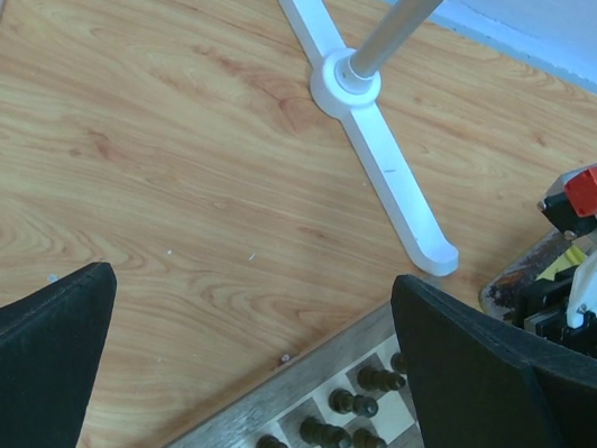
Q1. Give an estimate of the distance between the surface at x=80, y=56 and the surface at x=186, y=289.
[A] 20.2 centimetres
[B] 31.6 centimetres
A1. A

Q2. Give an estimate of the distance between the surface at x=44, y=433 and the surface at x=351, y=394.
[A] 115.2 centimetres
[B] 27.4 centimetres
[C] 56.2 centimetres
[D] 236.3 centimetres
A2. B

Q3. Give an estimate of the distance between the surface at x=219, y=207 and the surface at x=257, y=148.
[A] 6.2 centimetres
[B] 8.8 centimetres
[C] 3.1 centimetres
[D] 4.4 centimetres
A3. A

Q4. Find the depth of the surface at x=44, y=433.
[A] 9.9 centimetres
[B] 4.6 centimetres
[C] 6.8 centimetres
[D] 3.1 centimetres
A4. A

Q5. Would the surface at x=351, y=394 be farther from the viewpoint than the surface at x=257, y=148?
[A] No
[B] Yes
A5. A

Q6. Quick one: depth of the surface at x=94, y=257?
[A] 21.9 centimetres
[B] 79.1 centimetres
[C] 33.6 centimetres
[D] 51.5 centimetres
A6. C

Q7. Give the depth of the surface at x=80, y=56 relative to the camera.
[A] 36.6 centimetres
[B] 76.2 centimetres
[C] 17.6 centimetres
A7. A

